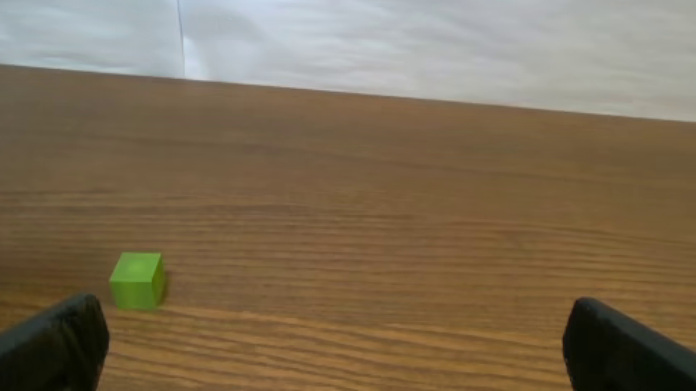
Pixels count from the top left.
**What distance is point (554, 146) from the camera at?**
The depth is 55.1 cm.

**What distance is point (557, 231) from the camera at?**
The depth is 41.7 cm.

**What distance is point (450, 179) from the camera at?**
The depth is 47.4 cm.

**What distance is point (199, 281) from the camera at?**
The depth is 33.3 cm.

**What distance is point (411, 176) from the camera at?**
The depth is 47.0 cm.

